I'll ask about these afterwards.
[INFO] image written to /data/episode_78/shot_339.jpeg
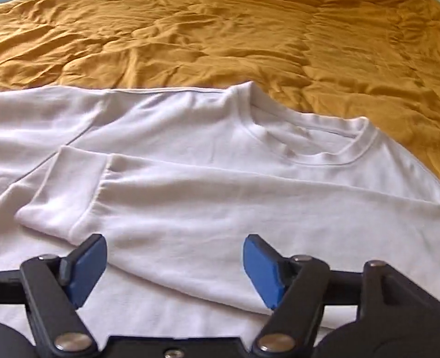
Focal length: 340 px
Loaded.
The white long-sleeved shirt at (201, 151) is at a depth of 36.4 cm.
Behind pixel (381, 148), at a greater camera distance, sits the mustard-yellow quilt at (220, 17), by 45.3 cm.
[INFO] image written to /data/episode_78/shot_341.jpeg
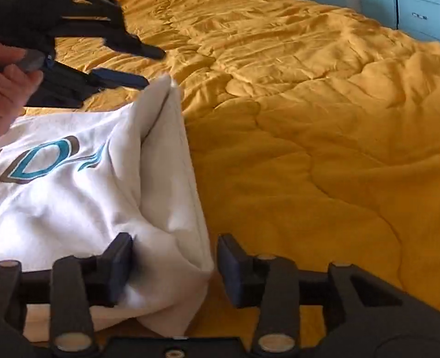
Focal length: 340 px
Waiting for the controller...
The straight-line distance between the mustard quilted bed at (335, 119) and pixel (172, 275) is 26.0 cm.
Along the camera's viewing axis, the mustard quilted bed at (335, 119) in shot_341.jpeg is 32.9 cm out.
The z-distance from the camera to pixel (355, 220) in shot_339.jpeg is 31.7 cm.
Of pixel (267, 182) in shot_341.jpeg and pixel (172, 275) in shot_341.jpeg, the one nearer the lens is pixel (172, 275) in shot_341.jpeg.
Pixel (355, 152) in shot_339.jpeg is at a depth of 40.0 cm.
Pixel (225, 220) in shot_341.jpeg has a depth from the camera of 22.5 cm.
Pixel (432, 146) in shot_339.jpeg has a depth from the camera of 46.6 cm.
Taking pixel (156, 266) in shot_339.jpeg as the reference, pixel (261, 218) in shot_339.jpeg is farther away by 6.3 cm.
